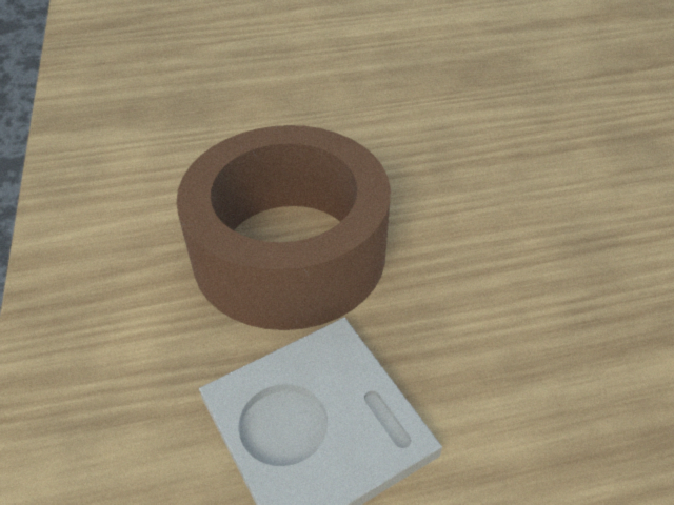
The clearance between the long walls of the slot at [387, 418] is 0.3 inches.
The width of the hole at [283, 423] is 1.6 inches.
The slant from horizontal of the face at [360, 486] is 1 degree.
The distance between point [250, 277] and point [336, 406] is 2.8 inches.
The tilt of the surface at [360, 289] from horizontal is 90 degrees.
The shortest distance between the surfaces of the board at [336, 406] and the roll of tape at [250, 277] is 0.3 inches.
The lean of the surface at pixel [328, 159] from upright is 1 degree.
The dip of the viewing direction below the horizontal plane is 48 degrees.
